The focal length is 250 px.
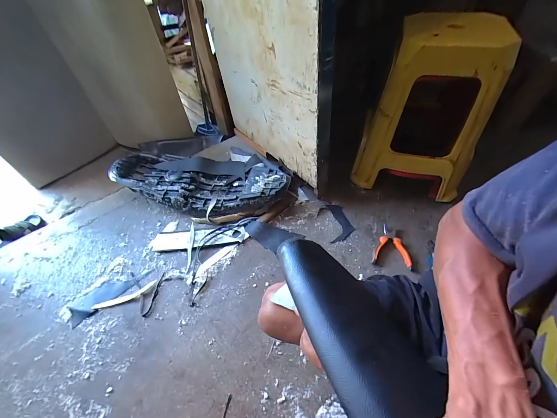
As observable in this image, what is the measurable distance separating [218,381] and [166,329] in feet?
0.640

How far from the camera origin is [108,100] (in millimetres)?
1176

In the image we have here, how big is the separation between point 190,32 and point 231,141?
436 millimetres

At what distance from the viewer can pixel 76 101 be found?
1.158 metres

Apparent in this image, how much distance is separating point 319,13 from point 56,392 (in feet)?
3.398

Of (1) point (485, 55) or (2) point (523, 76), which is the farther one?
(2) point (523, 76)

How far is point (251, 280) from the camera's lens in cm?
74.3

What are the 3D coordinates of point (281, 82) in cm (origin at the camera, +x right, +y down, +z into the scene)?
(0.8, -36.0, 71.6)

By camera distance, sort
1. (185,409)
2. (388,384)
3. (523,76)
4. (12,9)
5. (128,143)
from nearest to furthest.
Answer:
(388,384), (185,409), (12,9), (523,76), (128,143)

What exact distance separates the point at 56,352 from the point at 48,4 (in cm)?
113.6

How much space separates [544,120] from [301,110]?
1.217 metres

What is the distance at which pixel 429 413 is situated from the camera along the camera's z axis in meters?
0.250

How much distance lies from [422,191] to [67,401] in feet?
3.796

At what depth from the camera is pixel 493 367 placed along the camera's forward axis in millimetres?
218

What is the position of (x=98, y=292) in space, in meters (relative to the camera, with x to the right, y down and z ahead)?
(-0.534, 0.248, 0.745)

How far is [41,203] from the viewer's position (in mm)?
1169

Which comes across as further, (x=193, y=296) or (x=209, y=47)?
(x=209, y=47)

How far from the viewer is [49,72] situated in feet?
3.459

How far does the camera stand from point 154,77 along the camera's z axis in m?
1.088

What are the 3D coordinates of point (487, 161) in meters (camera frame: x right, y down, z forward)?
(1.037, -0.235, 1.249)

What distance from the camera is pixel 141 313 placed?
69.9cm

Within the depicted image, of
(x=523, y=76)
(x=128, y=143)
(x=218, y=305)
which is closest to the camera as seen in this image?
(x=218, y=305)

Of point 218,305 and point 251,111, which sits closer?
point 218,305
